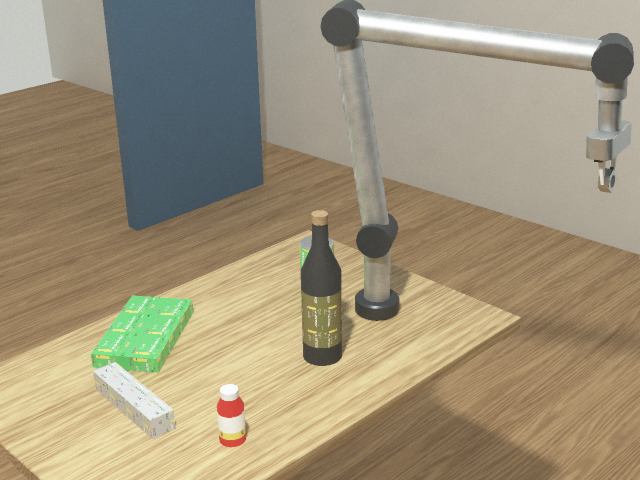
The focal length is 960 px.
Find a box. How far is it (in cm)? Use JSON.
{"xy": [134, 400], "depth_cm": 166.2}
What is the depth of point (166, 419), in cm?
163.3
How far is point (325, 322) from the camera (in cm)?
178.2
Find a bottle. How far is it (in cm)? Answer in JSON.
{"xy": [231, 417], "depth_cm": 157.8}
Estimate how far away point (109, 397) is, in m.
1.725
